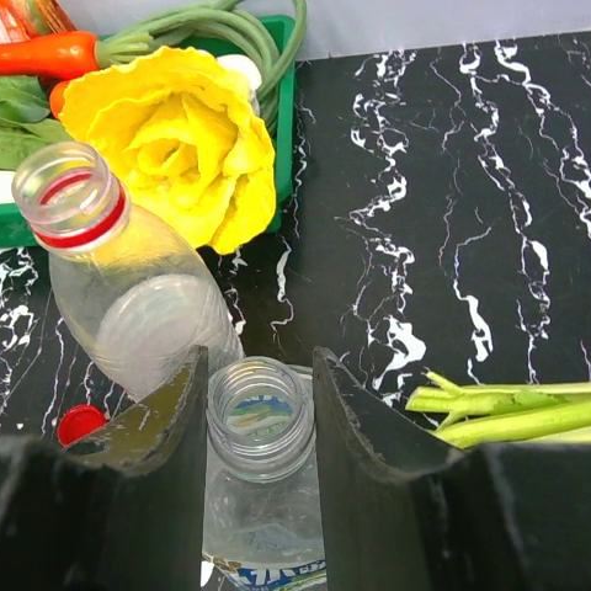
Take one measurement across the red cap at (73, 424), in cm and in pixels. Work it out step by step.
Real size ≈ 3.2 cm
Opposite edges: (58, 433), (99, 410)
Size in pixels = sqrt((99 - 58)^2 + (433 - 410)^2) = 47 px
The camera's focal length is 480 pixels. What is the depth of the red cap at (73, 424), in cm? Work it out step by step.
Distance from the camera = focal length * real size / size in pixels = 480 * 3.2 / 47 = 32.7 cm
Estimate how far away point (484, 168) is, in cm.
42.0
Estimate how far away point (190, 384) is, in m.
0.110
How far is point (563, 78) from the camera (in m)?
0.467
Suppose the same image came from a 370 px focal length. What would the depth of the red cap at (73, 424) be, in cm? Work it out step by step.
Distance from the camera = focal length * real size / size in pixels = 370 * 3.2 / 47 = 25.2 cm
